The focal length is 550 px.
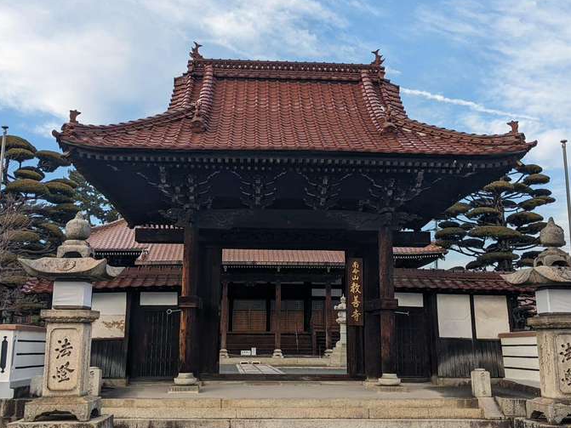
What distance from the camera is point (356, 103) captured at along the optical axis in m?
15.0

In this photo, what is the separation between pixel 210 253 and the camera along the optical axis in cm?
1385

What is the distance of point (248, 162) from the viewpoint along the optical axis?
1116 centimetres

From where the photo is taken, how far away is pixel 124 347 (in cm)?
1376

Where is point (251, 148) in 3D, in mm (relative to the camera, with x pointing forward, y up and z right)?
(10957, 1309, -679)

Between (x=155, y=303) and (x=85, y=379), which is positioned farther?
(x=155, y=303)

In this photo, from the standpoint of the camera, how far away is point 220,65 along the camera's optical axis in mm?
15990

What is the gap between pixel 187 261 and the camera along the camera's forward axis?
1193 centimetres

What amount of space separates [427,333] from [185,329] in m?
6.49

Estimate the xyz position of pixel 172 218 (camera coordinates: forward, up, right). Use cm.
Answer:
(1247, -10, -256)

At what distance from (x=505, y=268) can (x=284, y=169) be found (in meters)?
18.8

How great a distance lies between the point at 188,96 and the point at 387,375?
27.9ft

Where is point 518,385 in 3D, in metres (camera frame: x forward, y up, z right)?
(12.59, -3.97, 5.39)

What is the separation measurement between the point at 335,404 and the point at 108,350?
21.1ft

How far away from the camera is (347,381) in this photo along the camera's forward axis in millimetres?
13402

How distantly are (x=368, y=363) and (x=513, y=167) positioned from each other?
221 inches

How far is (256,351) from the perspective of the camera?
99.5 ft

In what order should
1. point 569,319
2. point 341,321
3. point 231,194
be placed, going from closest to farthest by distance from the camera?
point 569,319
point 231,194
point 341,321

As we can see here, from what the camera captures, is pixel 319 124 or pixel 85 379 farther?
pixel 319 124

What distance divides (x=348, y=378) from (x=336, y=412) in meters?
3.64

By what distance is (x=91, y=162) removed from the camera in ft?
37.2

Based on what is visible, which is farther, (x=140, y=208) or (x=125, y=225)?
(x=125, y=225)

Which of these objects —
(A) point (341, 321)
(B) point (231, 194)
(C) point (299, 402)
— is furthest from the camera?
(A) point (341, 321)
